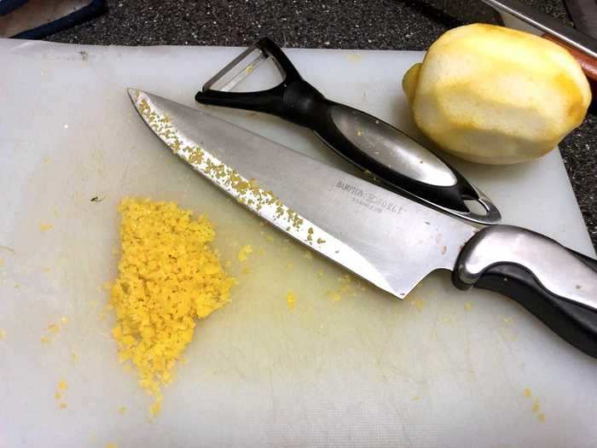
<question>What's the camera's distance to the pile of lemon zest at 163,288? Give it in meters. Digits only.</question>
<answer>0.334</answer>
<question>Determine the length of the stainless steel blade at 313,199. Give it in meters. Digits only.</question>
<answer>0.174</answer>
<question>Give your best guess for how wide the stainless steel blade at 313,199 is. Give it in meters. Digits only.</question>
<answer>0.036</answer>
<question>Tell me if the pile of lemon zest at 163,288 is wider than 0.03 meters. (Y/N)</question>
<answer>Y</answer>
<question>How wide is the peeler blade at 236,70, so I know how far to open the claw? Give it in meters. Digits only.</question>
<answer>0.012</answer>
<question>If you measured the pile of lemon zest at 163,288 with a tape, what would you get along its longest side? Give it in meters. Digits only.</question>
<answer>0.098</answer>
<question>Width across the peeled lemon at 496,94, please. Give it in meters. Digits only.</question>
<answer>0.061</answer>
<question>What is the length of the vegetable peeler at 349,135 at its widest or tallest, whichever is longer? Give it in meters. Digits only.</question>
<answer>0.150</answer>
